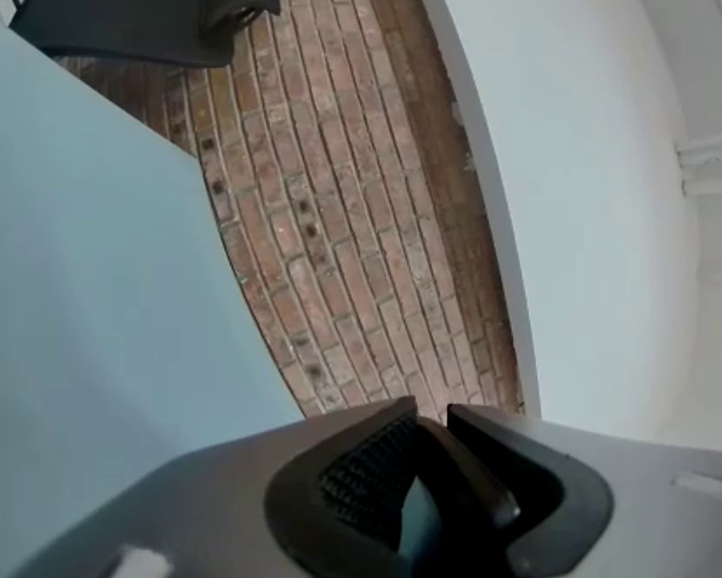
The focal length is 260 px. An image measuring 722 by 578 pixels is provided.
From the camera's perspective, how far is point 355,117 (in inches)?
23.64

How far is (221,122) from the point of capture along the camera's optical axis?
564 mm

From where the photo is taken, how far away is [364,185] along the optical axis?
63.5 centimetres

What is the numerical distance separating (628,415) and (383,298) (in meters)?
1.296

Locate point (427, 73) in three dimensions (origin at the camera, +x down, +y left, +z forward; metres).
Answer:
(-0.607, -0.152, 0.593)

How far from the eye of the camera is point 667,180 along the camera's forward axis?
60.2 centimetres

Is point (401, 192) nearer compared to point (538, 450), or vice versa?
point (538, 450)

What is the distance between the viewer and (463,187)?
2.180 ft

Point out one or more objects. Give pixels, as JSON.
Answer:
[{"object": "pale blue bench", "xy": [33, 305]}]

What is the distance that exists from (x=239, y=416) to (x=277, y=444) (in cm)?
74.4

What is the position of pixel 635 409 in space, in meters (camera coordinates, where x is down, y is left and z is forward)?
(0.628, -1.261, 0.762)

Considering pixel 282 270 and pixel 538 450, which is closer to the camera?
pixel 538 450

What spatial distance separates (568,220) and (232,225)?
2.855ft

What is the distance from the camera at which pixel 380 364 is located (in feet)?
2.377

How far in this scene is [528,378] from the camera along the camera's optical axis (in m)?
0.712

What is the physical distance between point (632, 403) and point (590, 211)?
3.198 ft

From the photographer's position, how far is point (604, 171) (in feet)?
1.790
